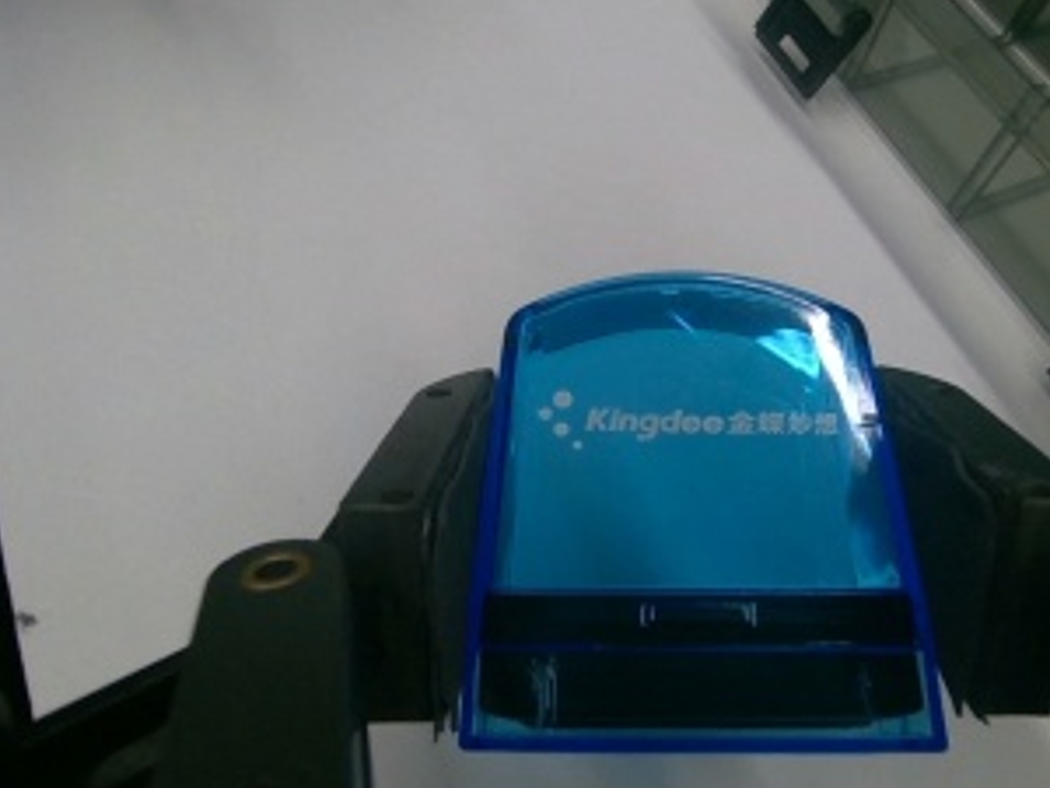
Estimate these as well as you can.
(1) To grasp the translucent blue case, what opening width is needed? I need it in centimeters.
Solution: 4.5
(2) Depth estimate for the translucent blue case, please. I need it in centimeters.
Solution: 7.7
